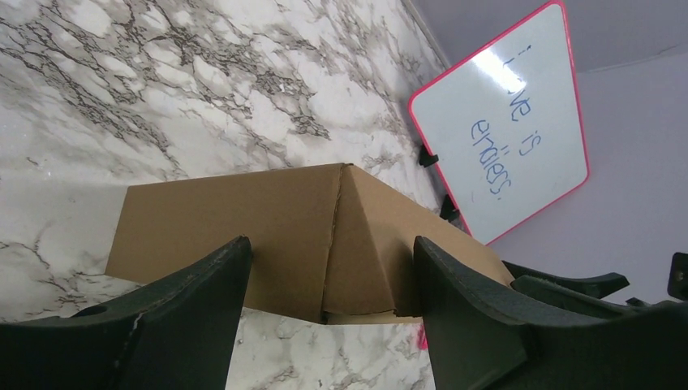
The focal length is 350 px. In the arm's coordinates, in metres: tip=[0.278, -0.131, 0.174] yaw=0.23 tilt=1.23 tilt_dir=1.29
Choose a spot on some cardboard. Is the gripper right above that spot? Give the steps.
Cardboard: at (330, 225)
Spot straight below the gripper: (330, 243)
Offset right in the image ≈ -0.013 m
Offset up in the image ≈ 0.007 m
Image right, in the arm's axes = (cos(yaw), sin(yaw)) = (cos(0.23), sin(0.23)) = (0.974, 0.228)
Image up, in the arm's axes = (-sin(yaw), cos(yaw)) = (-0.228, 0.974)
Move = offset right × image right + offset up × image up = -0.013 × (0.974, 0.228) + 0.007 × (-0.228, 0.974) = (-0.014, 0.004) m
Goal = tip + move = (0.278, -0.131) + (-0.014, 0.004) = (0.264, -0.127) m
Distance to move = √((-0.014)² + 0.004²) = 0.015 m
Lined up (within 0.02 m)? 0.015 < 0.02, so yes
